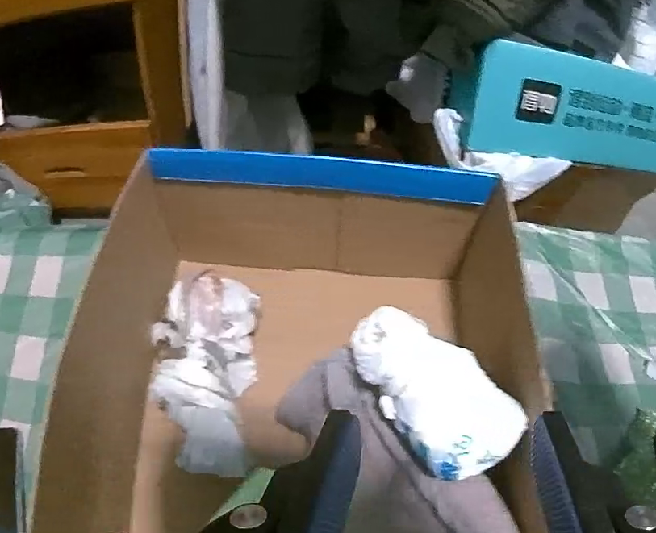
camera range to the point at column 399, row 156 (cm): 77.1
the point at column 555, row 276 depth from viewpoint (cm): 36.1
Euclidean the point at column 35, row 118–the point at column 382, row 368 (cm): 87.5
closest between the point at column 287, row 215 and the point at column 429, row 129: point at column 287, row 215
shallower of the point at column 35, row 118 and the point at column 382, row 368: point at column 382, row 368
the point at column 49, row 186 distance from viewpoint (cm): 80.5
